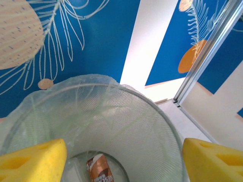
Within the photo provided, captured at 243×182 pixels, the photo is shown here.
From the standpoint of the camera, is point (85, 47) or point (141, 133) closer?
point (141, 133)

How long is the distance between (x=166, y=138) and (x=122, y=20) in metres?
0.284

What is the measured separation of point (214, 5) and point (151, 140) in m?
0.488

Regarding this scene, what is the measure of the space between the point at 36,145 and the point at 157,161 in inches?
10.40

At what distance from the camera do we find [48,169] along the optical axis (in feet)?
0.244

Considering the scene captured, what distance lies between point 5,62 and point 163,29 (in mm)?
407

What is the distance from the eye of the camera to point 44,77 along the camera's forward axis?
359 millimetres

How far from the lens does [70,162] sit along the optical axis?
41.1cm

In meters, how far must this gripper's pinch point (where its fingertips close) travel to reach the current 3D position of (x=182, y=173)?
0.165

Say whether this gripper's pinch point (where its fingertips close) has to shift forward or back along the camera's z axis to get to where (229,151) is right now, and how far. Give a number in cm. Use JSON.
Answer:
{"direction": "back", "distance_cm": 2.2}

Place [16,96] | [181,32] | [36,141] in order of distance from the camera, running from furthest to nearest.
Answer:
[181,32]
[16,96]
[36,141]

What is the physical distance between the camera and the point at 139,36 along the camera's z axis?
1.370 ft

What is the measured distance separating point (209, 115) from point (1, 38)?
2.585ft

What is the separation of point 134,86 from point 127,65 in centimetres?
12.2

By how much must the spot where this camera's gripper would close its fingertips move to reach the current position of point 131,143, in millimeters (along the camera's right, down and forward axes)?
(22, 96, 276)

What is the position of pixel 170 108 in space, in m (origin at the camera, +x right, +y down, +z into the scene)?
(0.238, 0.089, 0.725)

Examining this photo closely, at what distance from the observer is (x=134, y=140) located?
0.355m

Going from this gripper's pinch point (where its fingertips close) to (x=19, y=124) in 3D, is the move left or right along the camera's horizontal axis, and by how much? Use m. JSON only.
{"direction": "left", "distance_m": 0.148}

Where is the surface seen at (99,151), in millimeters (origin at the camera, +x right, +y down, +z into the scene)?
(-69, 185, 455)

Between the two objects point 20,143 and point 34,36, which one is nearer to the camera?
point 20,143

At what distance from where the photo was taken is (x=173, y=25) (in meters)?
0.456

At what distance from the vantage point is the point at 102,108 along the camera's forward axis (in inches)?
13.27

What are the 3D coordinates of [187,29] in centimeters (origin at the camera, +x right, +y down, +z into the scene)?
(21.8, -20.4, 49.6)

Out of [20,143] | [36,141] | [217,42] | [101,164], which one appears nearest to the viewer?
[20,143]

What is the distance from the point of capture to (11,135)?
0.649 feet

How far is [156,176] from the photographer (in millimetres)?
291

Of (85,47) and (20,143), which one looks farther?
(85,47)
